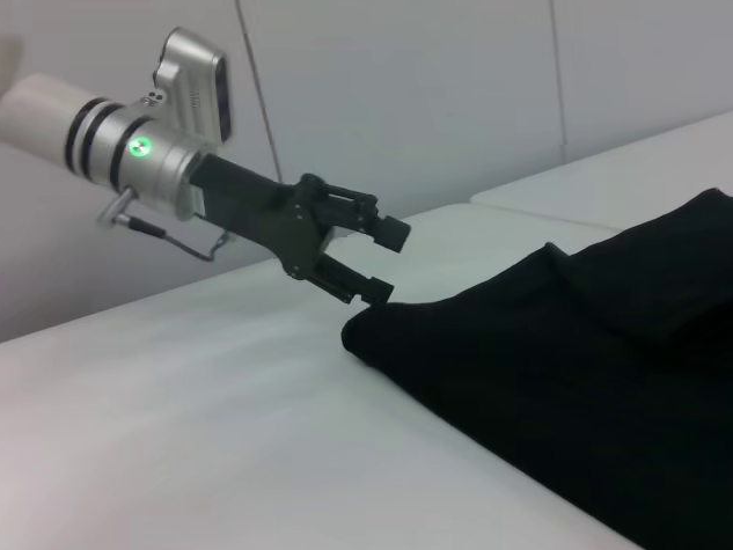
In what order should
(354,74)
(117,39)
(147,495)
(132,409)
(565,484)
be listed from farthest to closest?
1. (354,74)
2. (117,39)
3. (132,409)
4. (147,495)
5. (565,484)

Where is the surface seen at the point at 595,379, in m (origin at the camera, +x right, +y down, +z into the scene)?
(0.126, 0.058, 0.388)

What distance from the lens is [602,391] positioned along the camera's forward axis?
0.373 metres

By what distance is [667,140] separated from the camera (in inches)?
37.11

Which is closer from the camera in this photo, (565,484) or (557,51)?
(565,484)

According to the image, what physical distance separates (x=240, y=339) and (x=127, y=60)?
0.342 metres

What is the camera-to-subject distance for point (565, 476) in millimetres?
314

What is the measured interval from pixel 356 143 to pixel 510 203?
0.194 m

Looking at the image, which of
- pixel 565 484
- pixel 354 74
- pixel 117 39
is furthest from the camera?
pixel 354 74

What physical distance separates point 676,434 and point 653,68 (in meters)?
0.765

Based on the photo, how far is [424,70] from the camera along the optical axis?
0.837 m

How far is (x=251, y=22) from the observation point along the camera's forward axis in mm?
751

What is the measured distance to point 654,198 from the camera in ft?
2.317

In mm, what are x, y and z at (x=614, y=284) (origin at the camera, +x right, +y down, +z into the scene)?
(180, 7, 509)

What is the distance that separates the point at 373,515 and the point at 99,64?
1.878 feet

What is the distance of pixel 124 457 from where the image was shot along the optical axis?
16.26 inches

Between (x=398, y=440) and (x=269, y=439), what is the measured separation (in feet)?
0.257

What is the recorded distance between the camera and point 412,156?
86.1cm

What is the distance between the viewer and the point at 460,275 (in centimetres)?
60.0

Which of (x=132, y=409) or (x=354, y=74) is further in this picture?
(x=354, y=74)

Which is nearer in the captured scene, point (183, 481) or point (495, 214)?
point (183, 481)

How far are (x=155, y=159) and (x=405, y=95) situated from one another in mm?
434

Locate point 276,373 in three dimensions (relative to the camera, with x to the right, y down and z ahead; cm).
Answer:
(-6.2, 6.8, 48.4)
